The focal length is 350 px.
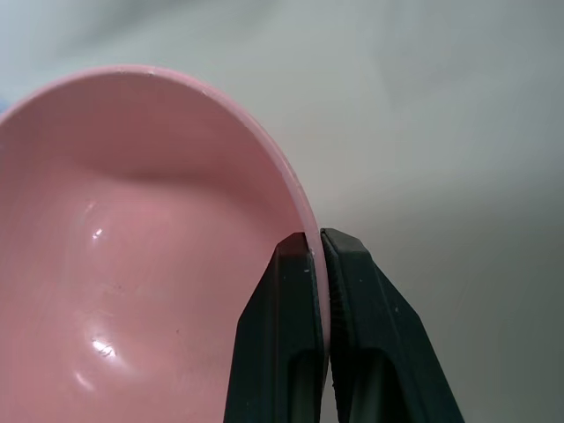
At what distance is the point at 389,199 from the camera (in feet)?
0.457

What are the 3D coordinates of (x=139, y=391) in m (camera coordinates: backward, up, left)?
(-0.132, -0.068, 0.055)

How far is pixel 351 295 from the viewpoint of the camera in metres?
0.066

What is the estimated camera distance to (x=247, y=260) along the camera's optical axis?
0.395 ft

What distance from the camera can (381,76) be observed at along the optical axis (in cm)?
15.3

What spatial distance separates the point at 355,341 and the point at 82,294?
0.122 meters

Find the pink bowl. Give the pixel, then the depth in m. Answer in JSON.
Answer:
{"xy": [132, 264], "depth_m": 0.137}

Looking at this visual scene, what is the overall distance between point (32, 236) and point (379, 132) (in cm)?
14.5

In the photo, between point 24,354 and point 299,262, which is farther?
point 24,354

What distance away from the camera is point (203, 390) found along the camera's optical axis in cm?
12.5

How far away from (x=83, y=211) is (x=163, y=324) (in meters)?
0.055

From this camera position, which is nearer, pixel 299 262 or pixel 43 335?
pixel 299 262

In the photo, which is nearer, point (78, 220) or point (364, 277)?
point (364, 277)

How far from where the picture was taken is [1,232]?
124 mm

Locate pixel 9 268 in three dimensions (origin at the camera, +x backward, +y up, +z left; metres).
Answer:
(-0.129, -0.020, 0.103)

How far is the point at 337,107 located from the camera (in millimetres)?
156

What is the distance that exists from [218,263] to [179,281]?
0.061 feet

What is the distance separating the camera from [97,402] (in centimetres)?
13.2
